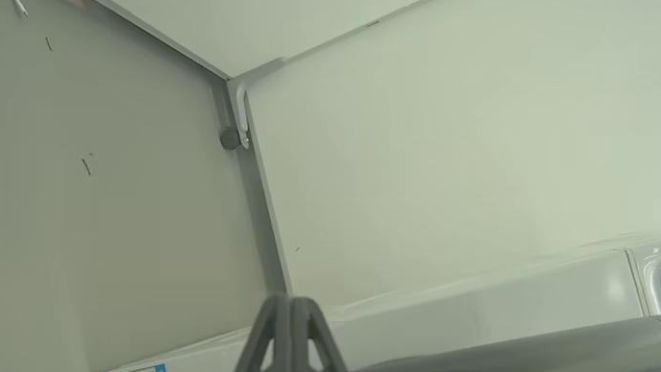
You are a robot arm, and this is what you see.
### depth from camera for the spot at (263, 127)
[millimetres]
1082mm

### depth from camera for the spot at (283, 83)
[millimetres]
1076mm

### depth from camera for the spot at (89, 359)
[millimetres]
628mm

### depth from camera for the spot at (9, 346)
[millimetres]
520mm

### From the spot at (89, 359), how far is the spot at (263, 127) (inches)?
24.5in

